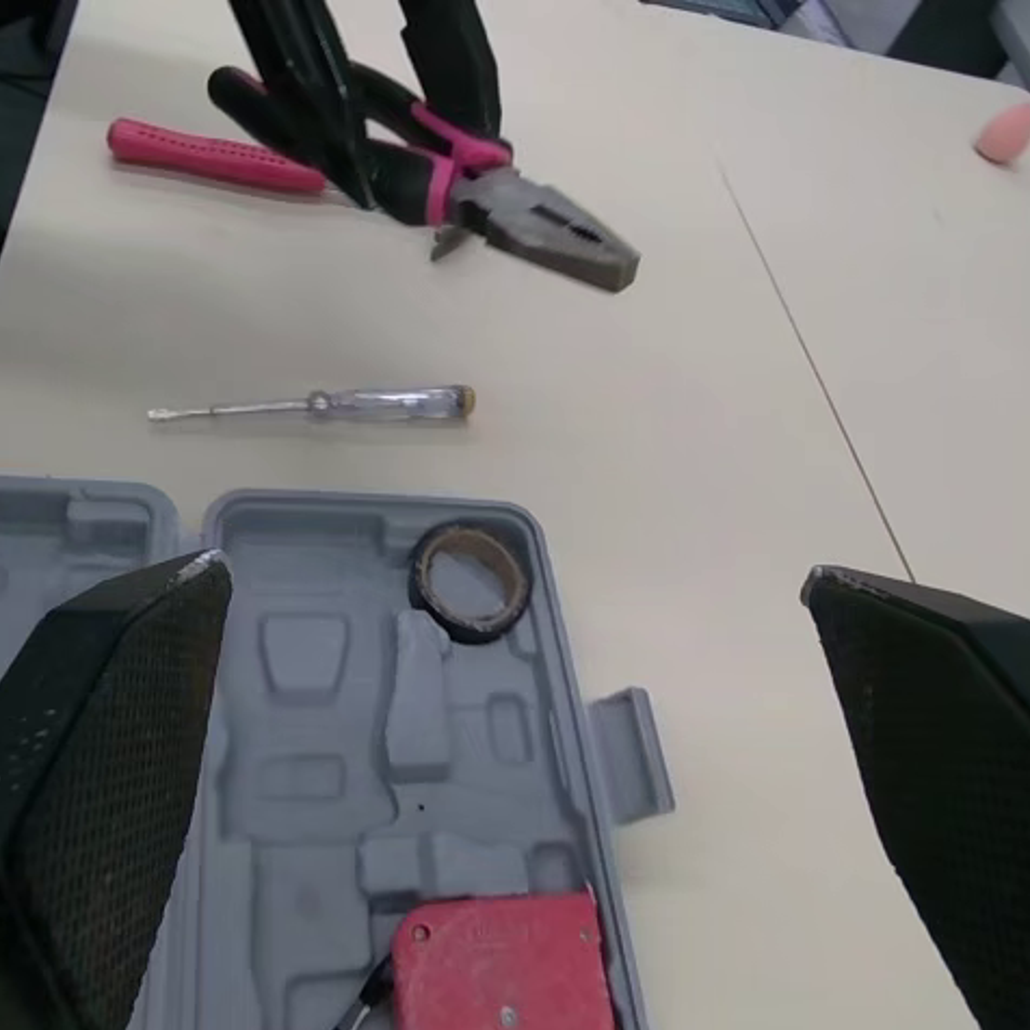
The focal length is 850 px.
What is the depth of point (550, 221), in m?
0.239
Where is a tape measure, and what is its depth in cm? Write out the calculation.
Position in the image: (503, 966)
Endpoints: (392, 977), (602, 964)
Size in the image = sqrt((602 - 392)^2 + (977 - 964)^2) = 210 px
Actual size ≈ 5.7 cm
Distance = focal length * actual size / size in the image = 850 * 5.7 / 210 = 23.1 cm
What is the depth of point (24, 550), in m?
0.266
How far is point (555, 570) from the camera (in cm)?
32.7
